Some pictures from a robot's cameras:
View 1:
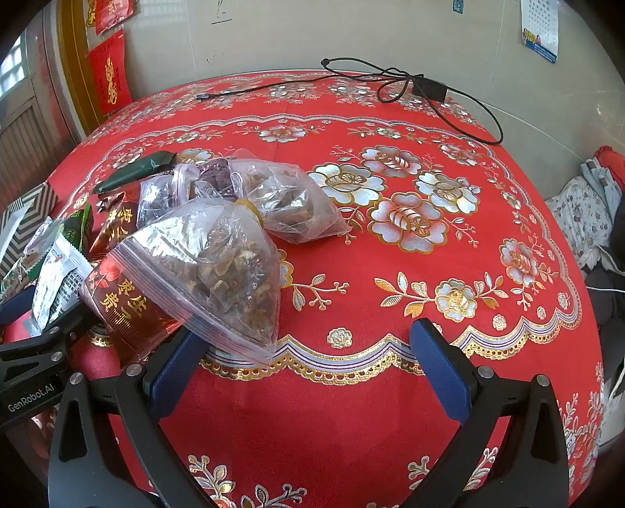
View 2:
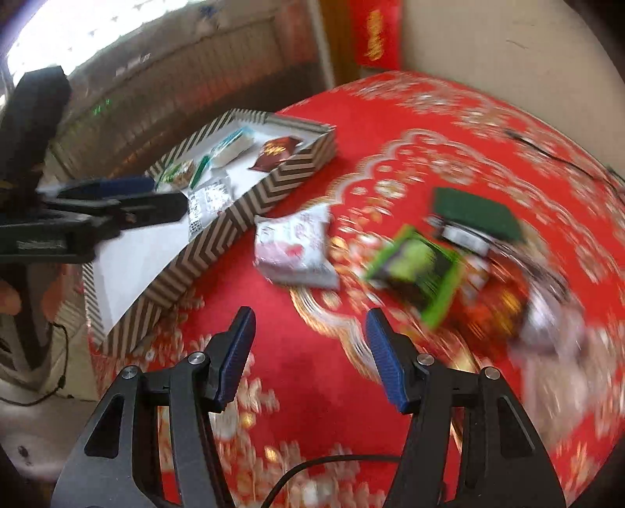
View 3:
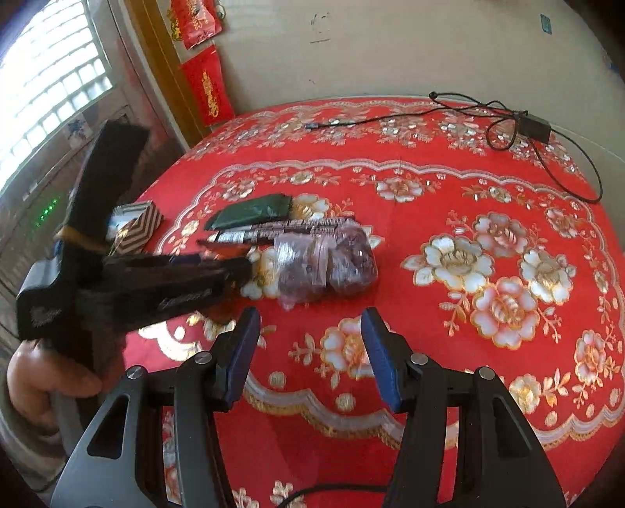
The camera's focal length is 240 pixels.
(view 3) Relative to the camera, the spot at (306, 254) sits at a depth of 15.5 cm.
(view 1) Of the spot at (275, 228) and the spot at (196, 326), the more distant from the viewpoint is the spot at (275, 228).
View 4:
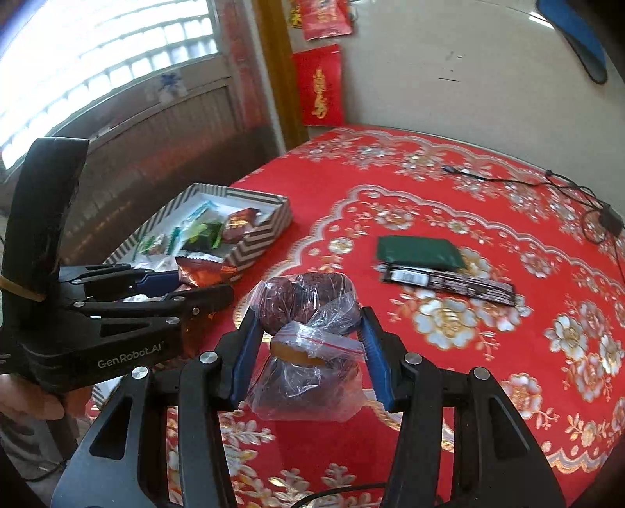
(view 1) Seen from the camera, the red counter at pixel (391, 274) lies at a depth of 13.2 cm.
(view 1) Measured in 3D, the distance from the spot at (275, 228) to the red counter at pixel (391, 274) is 6.9 cm.
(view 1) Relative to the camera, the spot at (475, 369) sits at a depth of 6.4 cm.
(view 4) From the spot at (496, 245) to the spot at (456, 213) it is 7.3 cm.
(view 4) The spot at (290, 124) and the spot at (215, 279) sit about 68.3 cm from each other.
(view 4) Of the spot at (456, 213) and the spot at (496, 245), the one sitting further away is the spot at (456, 213).
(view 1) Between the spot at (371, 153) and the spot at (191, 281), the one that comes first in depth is the spot at (191, 281).
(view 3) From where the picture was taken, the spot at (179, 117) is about 60.2 cm away.
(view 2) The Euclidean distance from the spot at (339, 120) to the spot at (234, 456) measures 40.0 cm.
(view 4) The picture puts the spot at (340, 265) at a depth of 24.9 cm.
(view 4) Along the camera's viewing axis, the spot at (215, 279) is 16.3 cm out.
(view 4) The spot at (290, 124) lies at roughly 68.7 cm from the camera.
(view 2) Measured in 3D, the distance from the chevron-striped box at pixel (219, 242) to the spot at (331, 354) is 13.0 cm.
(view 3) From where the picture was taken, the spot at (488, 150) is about 24.1 cm away.
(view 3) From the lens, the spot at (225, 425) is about 12.8 cm away.
